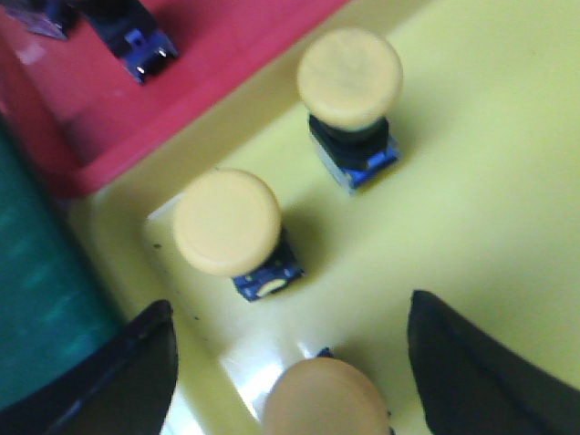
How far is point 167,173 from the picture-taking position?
0.233 metres

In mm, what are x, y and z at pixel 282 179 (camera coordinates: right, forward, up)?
(-4, 238, 20)

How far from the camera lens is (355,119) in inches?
6.32

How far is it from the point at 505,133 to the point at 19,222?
223 mm

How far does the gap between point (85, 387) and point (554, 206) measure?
0.695 ft

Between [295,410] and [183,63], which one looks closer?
[295,410]

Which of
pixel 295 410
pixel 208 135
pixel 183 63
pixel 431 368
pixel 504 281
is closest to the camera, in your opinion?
pixel 431 368

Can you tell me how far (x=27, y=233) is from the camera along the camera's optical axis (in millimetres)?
175

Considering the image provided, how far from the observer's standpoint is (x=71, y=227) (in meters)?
0.187

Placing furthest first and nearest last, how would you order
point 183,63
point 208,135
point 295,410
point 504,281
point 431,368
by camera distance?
point 183,63
point 208,135
point 504,281
point 295,410
point 431,368

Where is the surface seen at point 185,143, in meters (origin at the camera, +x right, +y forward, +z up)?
(-0.053, 0.227, 0.037)

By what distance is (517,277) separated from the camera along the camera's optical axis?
207mm

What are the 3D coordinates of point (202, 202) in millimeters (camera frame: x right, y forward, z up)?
(-30, 157, 5)

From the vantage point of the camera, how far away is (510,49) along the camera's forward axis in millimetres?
238

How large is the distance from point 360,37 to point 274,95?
0.256 ft

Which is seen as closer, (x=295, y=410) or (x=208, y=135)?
(x=295, y=410)

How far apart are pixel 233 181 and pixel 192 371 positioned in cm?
9.5

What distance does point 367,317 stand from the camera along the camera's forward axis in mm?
212

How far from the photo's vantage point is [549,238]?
209 millimetres

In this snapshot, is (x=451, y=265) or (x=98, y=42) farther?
(x=98, y=42)

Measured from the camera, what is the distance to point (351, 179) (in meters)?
0.209

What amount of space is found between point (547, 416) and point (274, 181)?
187 millimetres

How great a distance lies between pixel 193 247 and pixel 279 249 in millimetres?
46
